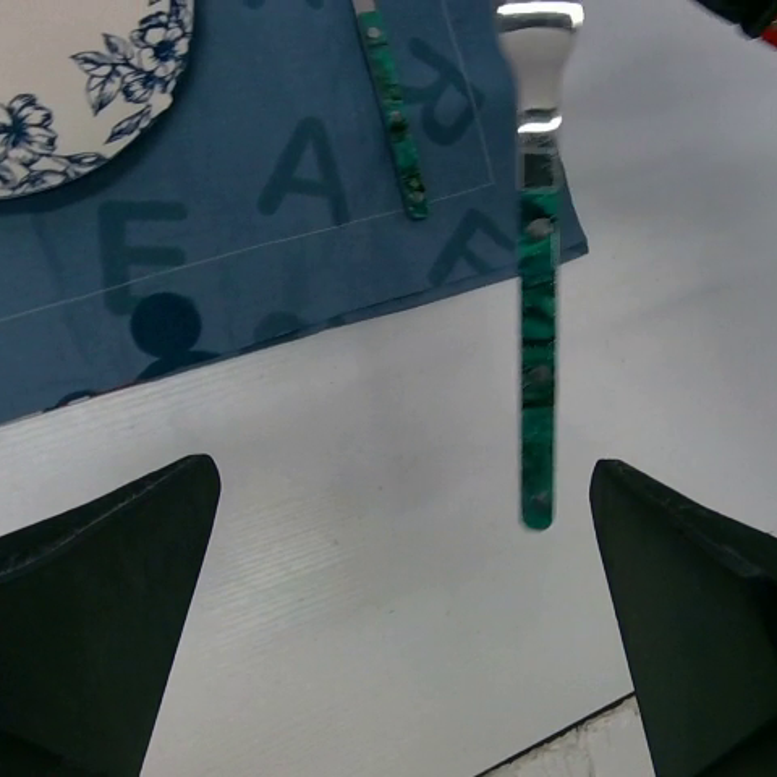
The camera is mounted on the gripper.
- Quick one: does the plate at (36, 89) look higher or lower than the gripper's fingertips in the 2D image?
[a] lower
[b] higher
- b
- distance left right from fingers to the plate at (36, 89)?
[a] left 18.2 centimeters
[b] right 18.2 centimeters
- a
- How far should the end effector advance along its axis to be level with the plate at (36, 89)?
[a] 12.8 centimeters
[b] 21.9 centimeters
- b
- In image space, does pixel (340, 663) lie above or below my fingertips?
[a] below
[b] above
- a
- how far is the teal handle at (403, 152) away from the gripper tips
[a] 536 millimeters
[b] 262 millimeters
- b
